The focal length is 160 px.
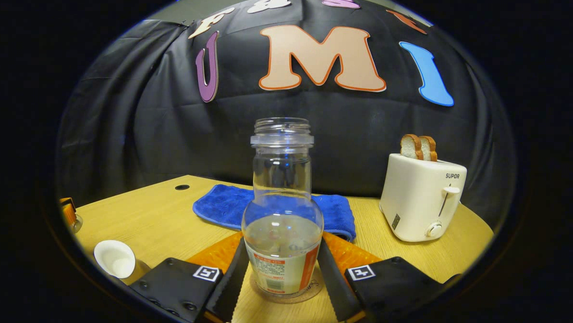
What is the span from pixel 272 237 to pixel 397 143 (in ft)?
1.28

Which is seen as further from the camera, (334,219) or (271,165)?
(334,219)

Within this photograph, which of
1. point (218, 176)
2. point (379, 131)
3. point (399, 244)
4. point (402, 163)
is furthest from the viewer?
point (218, 176)

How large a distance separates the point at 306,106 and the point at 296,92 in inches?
1.99

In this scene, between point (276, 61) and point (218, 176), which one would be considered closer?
point (276, 61)

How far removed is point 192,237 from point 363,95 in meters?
0.50

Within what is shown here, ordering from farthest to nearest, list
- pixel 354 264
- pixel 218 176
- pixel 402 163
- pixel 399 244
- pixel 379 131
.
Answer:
pixel 218 176
pixel 379 131
pixel 402 163
pixel 399 244
pixel 354 264

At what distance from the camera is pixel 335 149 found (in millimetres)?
375

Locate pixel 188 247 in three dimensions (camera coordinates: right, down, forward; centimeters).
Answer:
(-15.8, 15.4, 16.9)

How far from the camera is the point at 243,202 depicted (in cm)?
30.8

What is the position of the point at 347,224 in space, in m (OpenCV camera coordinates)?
(0.097, 0.111, 0.210)

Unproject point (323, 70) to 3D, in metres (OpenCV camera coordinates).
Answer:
(0.097, -0.270, 0.324)

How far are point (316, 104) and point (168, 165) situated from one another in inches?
29.43

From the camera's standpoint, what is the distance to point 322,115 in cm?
36.3

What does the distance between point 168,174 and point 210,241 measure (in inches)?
25.66

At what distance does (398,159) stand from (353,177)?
0.498 feet

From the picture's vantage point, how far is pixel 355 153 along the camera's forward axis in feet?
1.18

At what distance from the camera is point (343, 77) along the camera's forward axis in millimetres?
317

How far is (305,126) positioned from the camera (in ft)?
0.28

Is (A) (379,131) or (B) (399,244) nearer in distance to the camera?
(B) (399,244)

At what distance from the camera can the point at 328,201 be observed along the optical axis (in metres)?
0.30

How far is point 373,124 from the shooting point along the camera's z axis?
0.33 m

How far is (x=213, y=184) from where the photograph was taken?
20.22 inches
